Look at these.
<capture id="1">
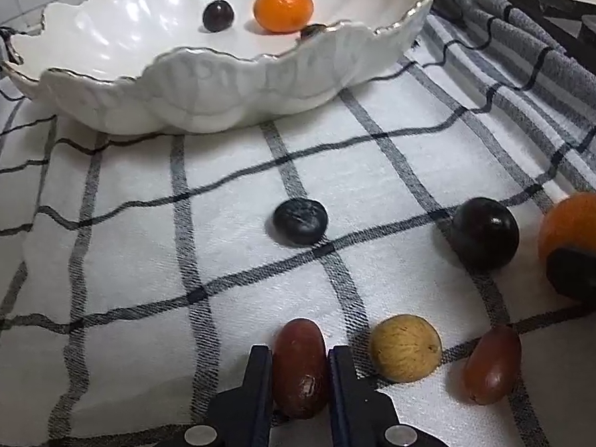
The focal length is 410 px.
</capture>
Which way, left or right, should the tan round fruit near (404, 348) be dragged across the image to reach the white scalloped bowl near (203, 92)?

left

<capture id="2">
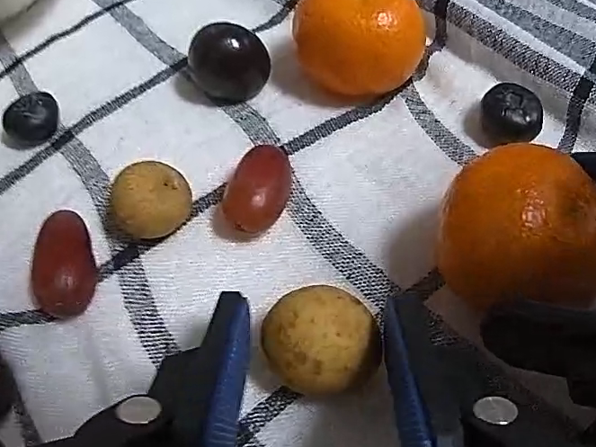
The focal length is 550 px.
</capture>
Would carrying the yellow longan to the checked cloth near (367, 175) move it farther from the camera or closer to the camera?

farther

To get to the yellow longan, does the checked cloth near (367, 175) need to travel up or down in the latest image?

down

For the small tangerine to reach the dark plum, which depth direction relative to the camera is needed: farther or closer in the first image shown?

closer

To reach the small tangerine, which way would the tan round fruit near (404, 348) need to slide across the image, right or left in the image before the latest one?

left

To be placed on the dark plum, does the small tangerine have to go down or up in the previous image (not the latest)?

down

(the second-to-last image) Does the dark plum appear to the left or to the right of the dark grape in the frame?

right

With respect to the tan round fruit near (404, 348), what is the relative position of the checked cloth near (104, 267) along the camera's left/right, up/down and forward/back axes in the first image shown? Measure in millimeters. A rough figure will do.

left by 115 millimeters, up by 22 millimeters and forward by 49 millimeters

